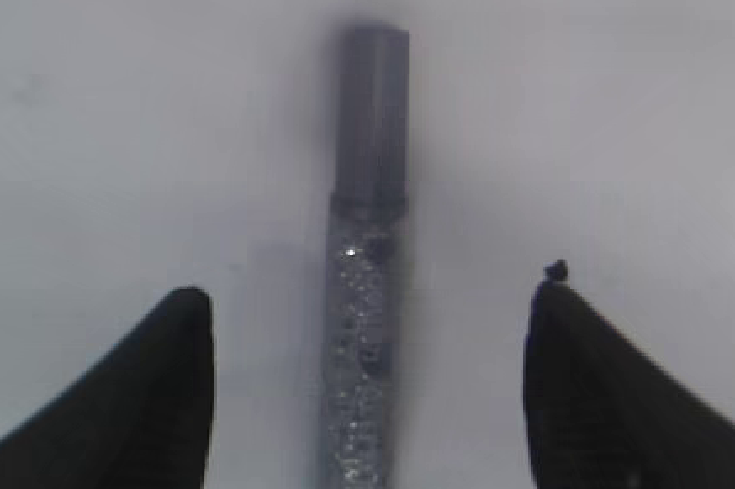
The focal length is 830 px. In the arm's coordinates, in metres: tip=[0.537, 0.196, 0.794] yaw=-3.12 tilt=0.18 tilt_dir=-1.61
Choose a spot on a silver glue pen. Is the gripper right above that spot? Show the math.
Silver glue pen: at (365, 323)
Going straight down, the gripper lands at: (371, 315)
Offset right in the picture ≈ -0.001 m
Offset up in the picture ≈ -0.002 m
Picture right, in the arm's axes = (cos(yaw), sin(yaw)) = (cos(-3.12), sin(-3.12)) = (-1.000, -0.022)
Picture up, in the arm's axes = (-sin(yaw), cos(yaw)) = (0.022, -1.000)
Move = offset right × picture right + offset up × picture up = -0.001 × (-1.000, -0.022) + (-0.002) × (0.022, -1.000) = (0.001, 0.002) m
New position = tip + move = (0.537, 0.196) + (0.001, 0.002) = (0.538, 0.198) m
Distance to move = √(0.001² + 0.002²) = 0.002 m
Lined up (within 0.02 m)? 0.002 < 0.02, so yes
